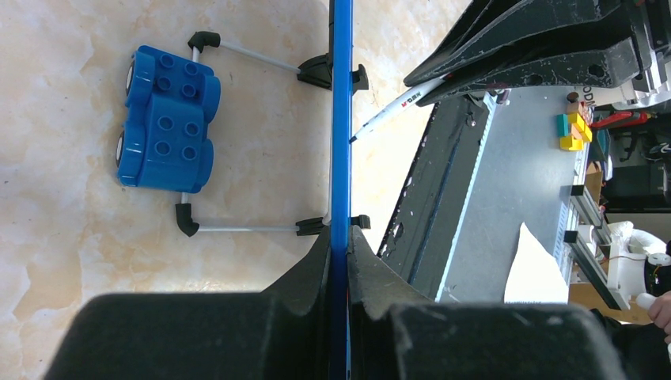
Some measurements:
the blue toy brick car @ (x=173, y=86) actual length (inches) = 3.6
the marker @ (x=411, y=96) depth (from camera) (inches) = 9.3
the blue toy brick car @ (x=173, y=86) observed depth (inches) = 9.1
